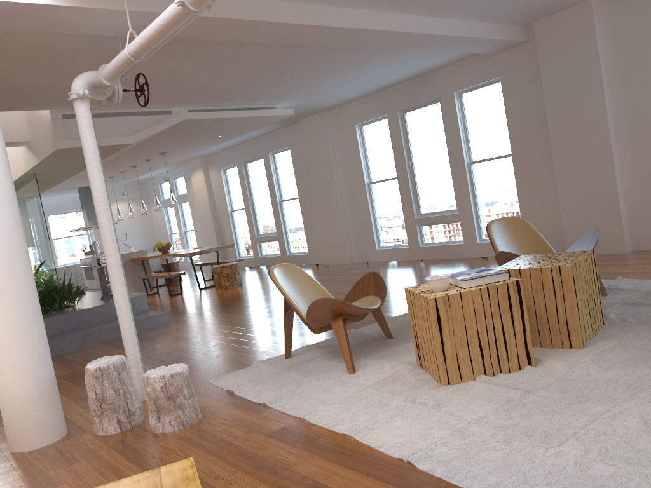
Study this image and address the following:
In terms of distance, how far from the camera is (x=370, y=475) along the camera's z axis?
2322mm

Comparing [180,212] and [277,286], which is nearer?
[277,286]

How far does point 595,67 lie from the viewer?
6192mm

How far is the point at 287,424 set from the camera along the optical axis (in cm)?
304

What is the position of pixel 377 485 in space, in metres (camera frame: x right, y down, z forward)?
(0.21, 0.96, 2.23)

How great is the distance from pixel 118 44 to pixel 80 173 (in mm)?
6156

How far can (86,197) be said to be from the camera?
13.5m

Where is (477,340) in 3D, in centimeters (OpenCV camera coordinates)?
(85, 54, 316)

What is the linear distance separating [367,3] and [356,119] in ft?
14.5

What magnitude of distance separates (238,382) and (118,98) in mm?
2287

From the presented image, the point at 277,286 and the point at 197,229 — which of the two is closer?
the point at 277,286

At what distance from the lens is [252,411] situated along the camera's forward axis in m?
3.34

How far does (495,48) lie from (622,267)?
10.0 ft

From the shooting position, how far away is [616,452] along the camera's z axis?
7.09 feet

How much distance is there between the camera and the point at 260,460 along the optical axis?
8.68ft

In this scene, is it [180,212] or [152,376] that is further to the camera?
[180,212]

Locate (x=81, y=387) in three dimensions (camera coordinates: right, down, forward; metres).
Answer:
(-2.00, 1.18, 4.61)

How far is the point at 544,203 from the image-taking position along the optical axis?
23.2 feet

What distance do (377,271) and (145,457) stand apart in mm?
5809

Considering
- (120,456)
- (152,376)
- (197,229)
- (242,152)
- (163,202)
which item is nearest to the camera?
(120,456)

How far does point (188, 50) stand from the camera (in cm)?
509

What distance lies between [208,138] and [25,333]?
6.41 m

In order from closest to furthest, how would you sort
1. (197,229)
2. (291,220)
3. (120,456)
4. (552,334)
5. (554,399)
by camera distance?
(554,399), (120,456), (552,334), (291,220), (197,229)
